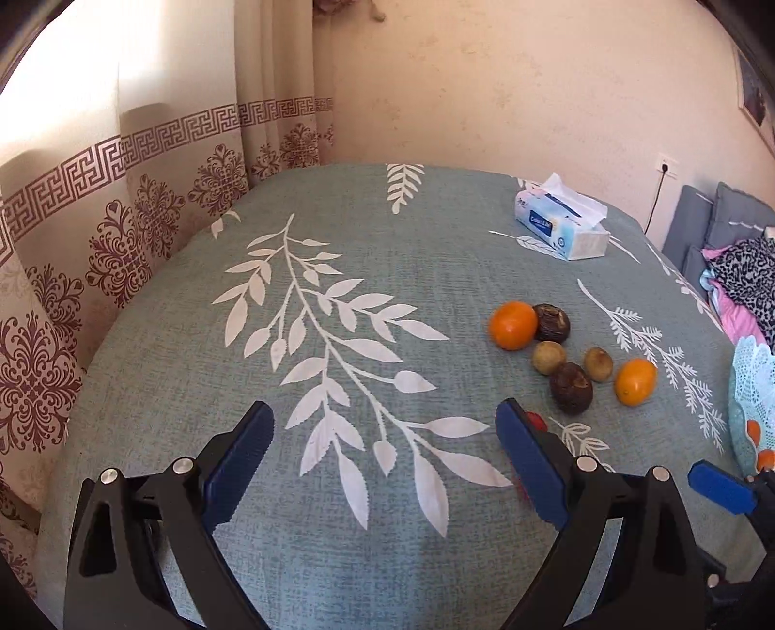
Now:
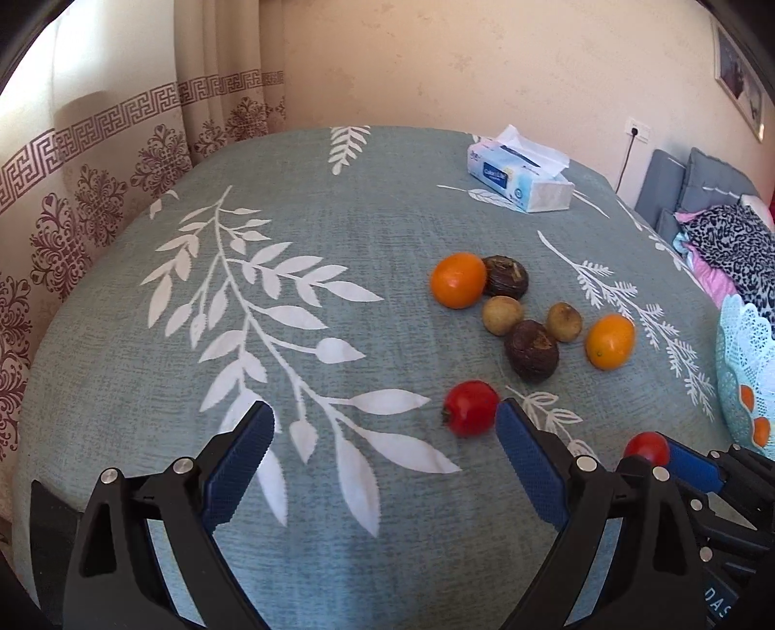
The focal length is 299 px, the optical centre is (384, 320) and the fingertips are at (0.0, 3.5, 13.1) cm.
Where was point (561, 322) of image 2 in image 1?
[595, 364]
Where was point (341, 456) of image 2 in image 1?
[418, 471]
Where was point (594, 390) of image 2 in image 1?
[620, 423]
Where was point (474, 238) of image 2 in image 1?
[523, 285]
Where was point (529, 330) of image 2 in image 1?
[570, 371]
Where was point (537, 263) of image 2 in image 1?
[577, 310]
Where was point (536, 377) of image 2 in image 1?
[574, 410]
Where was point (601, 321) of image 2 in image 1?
[629, 364]
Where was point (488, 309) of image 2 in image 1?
[537, 352]
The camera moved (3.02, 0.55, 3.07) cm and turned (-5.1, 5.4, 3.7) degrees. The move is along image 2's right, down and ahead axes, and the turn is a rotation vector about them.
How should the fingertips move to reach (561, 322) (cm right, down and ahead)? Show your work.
Same point in image 1: (595, 364)
Lens distortion: too large to triangulate
Depth ≈ 17.7 cm
Right of the camera ≈ 12.0 cm
Down from the camera ≈ 0.1 cm
Offset = (right, down, depth) − fingertips = (12.0, 0.1, 17.7) − (0.0, 3.5, 13.1) = (12.0, -3.4, 4.6) cm
Between the fingers? no
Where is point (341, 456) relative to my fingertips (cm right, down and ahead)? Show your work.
Same point in image 1: (418, 471)
Lens distortion: too large to triangulate
Depth ≈ 13.3 cm
Right of the camera ≈ -2.1 cm
Down from the camera ≈ 6.6 cm
Offset = (right, down, depth) − fingertips = (-2.1, 6.6, 13.3) − (0.0, 3.5, 13.1) = (-2.1, 3.1, 0.2) cm
Between the fingers? no
